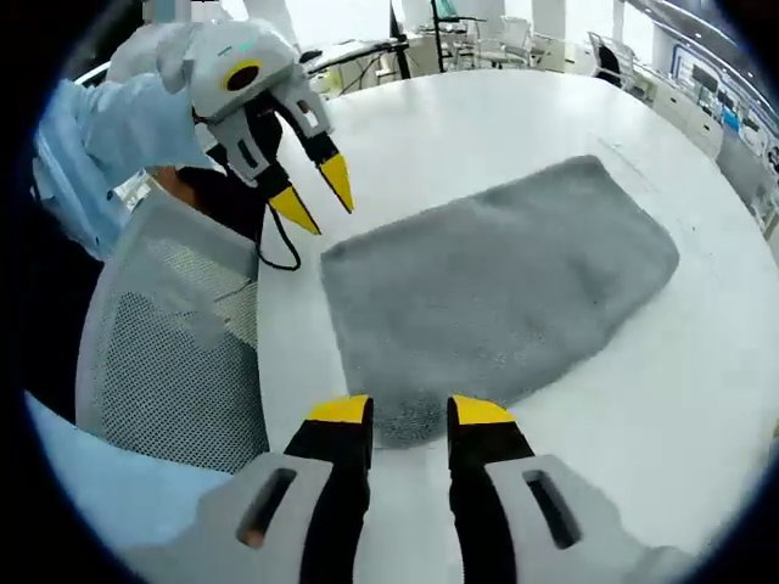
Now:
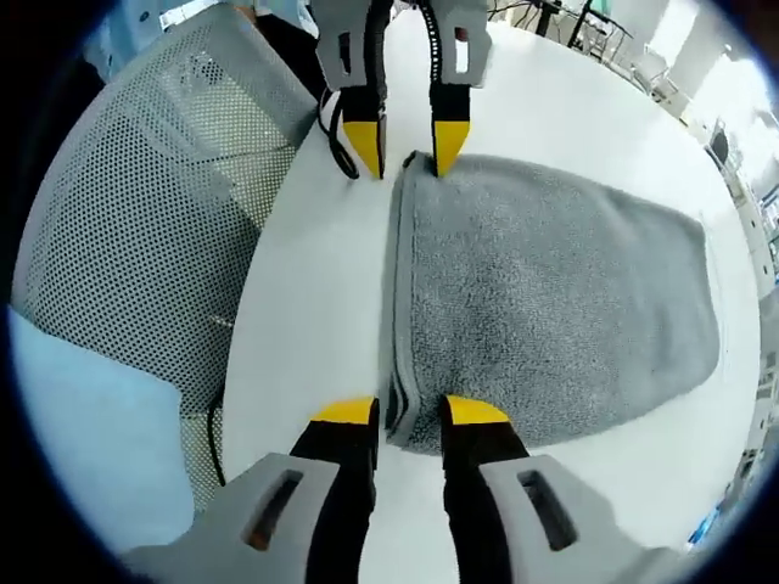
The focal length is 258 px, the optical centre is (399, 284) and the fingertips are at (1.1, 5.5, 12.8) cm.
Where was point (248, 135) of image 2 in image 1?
[220, 283]
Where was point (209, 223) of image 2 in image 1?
[218, 353]
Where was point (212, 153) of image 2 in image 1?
[200, 304]
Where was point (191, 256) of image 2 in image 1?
[213, 379]
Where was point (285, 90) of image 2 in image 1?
[230, 242]
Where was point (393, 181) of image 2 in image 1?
[320, 272]
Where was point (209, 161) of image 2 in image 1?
[201, 309]
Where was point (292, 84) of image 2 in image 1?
[232, 235]
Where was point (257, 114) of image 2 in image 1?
[219, 266]
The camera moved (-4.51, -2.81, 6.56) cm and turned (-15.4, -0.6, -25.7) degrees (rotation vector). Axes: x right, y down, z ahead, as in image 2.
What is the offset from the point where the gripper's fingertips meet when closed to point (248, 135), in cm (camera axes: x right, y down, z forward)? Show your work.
In image 1: (220, 283)
Lens distortion: too large to triangulate
Estimated depth ≈ 17.3 cm
Right of the camera ≈ -13.5 cm
Down from the camera ≈ -13.3 cm
From the fingertips = (right, down, depth) - fingertips = (-13.5, -13.3, 17.3) - (1.1, 5.5, 12.8) = (-14.6, -18.8, 4.5) cm
Would the fingertips close on that exact spot? no
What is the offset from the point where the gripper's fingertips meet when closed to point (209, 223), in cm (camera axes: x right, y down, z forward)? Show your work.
In image 1: (218, 353)
Lens distortion: too large to triangulate
Estimated depth ≈ 15.7 cm
Right of the camera ≈ -14.8 cm
Down from the camera ≈ -4.8 cm
From the fingertips = (right, down, depth) - fingertips = (-14.8, -4.8, 15.7) - (1.1, 5.5, 12.8) = (-15.9, -10.3, 2.9) cm
Would the fingertips close on that exact spot? no
